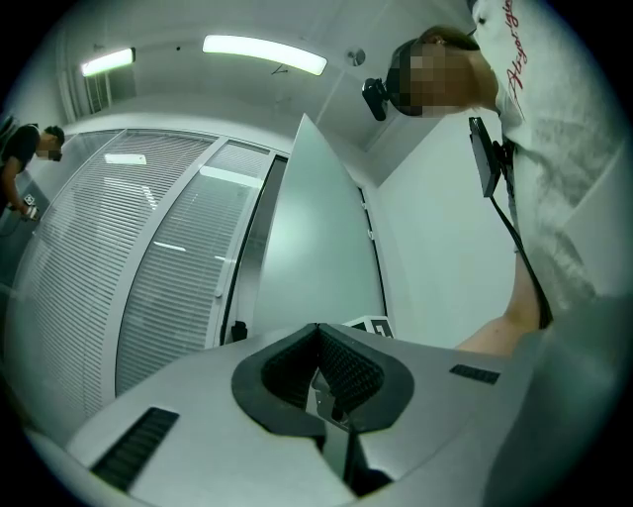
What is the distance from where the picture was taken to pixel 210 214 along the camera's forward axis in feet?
2.16

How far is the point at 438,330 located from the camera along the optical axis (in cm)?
69.9

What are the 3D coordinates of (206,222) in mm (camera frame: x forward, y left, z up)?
(633, 538, 145)

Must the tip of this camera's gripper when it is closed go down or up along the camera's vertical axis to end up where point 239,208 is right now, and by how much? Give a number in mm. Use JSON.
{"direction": "up", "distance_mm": 288}

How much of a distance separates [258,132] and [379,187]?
4.545 feet

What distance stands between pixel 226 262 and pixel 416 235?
4.082 ft

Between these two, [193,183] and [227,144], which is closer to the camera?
[193,183]

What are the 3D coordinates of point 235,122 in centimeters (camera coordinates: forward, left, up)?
(112.6, 81.0, 131.7)

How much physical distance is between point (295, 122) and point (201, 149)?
1.41 m

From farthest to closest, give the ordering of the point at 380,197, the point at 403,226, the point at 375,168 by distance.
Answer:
the point at 375,168
the point at 380,197
the point at 403,226

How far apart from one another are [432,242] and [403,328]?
61.3 cm

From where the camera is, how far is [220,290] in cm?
52.9

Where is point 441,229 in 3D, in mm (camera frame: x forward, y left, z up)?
(832, -854, 152)

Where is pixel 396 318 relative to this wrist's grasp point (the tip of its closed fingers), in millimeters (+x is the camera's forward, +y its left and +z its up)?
(702, -488, -358)

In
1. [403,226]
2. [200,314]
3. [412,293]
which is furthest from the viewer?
[403,226]

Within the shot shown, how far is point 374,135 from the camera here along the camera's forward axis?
1.99 metres

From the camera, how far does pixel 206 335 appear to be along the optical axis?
0.44 m

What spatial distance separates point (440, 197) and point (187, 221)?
5.160ft

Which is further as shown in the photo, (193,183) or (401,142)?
(401,142)

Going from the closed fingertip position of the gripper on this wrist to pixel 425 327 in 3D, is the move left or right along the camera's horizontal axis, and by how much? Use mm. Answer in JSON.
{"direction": "right", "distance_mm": 704}

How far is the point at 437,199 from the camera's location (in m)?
0.88

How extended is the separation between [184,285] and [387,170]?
2.33 meters

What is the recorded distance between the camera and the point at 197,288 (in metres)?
0.50

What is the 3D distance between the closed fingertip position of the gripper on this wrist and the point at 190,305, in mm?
631

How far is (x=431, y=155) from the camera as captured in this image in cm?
93.7

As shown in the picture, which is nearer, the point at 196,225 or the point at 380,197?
the point at 196,225

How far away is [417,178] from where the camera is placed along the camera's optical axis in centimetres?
106.0
